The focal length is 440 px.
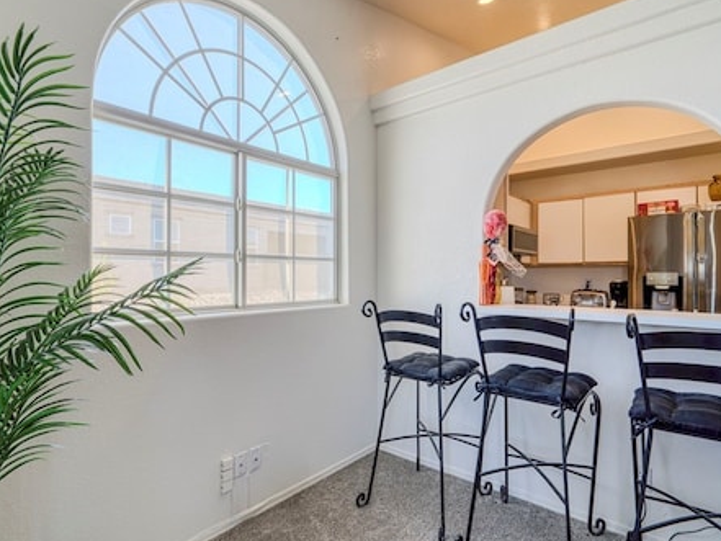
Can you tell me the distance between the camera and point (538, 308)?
2.46 m

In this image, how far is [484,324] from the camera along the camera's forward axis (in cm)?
205

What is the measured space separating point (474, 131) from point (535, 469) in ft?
6.59

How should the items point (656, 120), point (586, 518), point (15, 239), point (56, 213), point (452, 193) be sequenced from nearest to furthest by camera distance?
point (15, 239), point (56, 213), point (586, 518), point (452, 193), point (656, 120)

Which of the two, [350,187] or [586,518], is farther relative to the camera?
[350,187]

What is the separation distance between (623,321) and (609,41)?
4.52 ft

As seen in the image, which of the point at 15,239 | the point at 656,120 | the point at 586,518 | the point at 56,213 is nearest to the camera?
the point at 15,239

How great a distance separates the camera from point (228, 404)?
2.23 metres

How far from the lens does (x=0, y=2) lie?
1.57 metres

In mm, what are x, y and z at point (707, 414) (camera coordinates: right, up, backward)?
(1222, -508, -1564)

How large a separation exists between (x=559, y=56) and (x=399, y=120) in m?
1.08

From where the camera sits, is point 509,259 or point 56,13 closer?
point 56,13

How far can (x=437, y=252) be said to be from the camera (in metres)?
2.89

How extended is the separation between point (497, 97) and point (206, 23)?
1690 mm

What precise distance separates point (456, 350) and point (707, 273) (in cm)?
241

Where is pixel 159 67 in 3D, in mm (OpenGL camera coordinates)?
(-984, 991, -2118)

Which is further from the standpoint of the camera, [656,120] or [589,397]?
[656,120]

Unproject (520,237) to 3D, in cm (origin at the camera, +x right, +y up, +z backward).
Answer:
(156, 32, -430)

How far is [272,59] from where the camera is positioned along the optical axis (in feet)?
8.79

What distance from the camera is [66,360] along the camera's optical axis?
3.97ft

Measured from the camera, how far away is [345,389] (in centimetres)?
292

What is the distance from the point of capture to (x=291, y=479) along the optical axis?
2544mm

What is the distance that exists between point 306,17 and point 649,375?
2668mm
